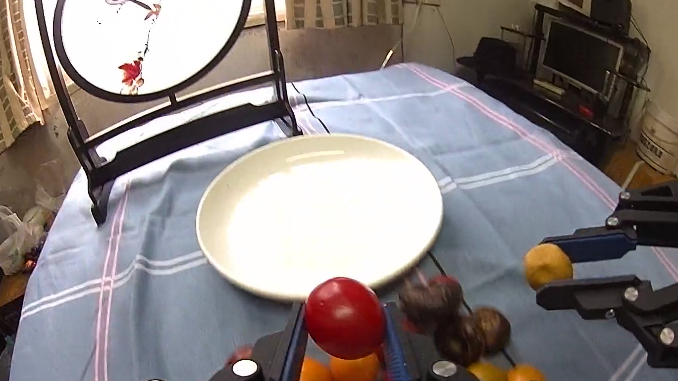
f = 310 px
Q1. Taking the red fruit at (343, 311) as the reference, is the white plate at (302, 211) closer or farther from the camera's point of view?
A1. farther

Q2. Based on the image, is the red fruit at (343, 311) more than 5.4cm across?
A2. no

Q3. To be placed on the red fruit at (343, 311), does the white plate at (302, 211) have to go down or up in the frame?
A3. down

